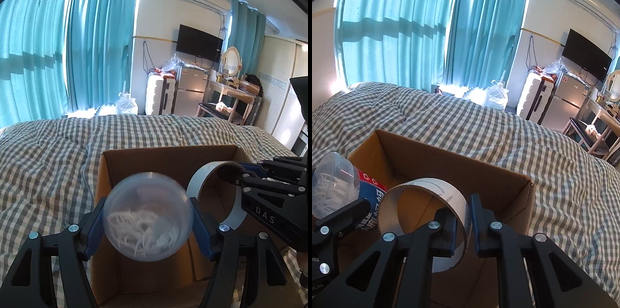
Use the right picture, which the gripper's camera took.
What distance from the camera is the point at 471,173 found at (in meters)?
0.171

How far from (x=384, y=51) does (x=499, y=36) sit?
149.3 cm

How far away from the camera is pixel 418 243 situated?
61mm

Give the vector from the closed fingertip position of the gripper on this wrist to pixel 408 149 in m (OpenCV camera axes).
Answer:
(-0.078, -0.048, 0.060)

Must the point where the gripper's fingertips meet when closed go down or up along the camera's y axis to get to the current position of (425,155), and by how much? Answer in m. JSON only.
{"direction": "up", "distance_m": 0.040}

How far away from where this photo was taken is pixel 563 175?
29.3cm

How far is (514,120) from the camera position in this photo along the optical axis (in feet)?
1.359

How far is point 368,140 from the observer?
0.572 feet

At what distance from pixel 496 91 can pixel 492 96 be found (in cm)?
6.8

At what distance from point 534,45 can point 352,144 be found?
6.743 ft

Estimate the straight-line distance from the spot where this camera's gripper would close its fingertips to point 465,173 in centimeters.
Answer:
5.1

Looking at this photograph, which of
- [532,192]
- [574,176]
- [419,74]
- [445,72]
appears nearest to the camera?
[532,192]

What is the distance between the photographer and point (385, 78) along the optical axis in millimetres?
943

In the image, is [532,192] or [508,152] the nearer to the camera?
[532,192]

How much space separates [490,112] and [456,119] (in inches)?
4.28

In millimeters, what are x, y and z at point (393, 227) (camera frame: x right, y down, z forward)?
(-67, 67, 111)

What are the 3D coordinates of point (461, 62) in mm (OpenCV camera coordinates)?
(-60, -1339, 1837)

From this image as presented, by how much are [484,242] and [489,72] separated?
86.96 inches

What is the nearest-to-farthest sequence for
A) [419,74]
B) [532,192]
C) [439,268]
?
[439,268], [532,192], [419,74]

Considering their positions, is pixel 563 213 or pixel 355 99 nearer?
pixel 563 213

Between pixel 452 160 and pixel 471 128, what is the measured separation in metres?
0.202

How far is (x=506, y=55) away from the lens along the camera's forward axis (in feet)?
5.308

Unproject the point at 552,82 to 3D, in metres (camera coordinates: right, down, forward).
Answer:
(0.935, -0.786, 1.253)

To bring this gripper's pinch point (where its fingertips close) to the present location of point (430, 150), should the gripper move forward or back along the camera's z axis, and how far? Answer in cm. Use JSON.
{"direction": "forward", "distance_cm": 4.4}

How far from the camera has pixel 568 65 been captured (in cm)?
127.0

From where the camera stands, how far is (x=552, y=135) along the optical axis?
36.2cm

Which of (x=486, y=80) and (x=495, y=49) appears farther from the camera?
(x=486, y=80)
